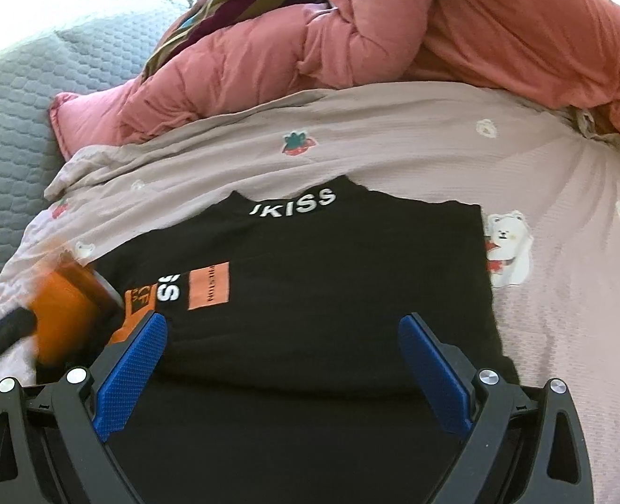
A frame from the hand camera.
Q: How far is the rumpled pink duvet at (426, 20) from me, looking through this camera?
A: 32.7 centimetres
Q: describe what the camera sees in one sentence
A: A black garment with white lettering and orange patches is laid out on a pale pink patterned bed sheet, with a bunched-up pink duvet behind it and two blue-padded gripper fingers in front.
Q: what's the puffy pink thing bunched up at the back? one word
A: Duvet
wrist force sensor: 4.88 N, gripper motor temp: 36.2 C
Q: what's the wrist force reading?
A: 4.88 N
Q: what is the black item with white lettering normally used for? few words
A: Wearing on the upper body
